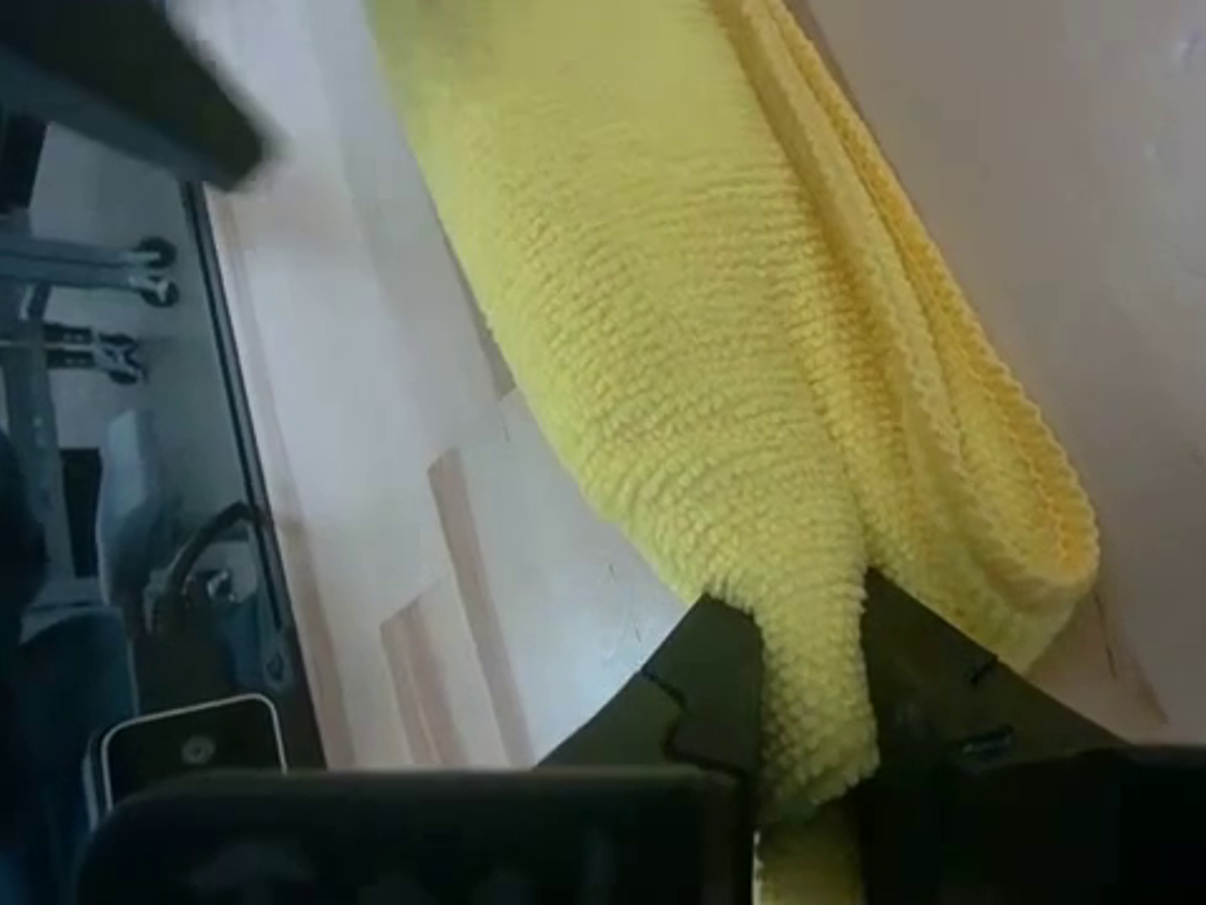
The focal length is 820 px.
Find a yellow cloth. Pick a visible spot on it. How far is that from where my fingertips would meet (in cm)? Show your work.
Where the fingertips would meet: pixel (771, 596), depth ≈ 10.9 cm
Yellow cloth: pixel (785, 411), depth ≈ 10.0 cm
Forward = object depth - fingertip depth = 10.0 - 10.9 = -0.9 cm
Right of the fingertips ≈ 0.1 cm
Down from the fingertips ≈ -2.4 cm
Total distance = √(forward² + right² + down²) = √((-0.9)² + 0.1² + (-2.4)²) = 2.6 cm
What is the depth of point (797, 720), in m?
0.081
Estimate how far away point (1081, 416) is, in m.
0.098
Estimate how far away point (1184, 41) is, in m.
0.090
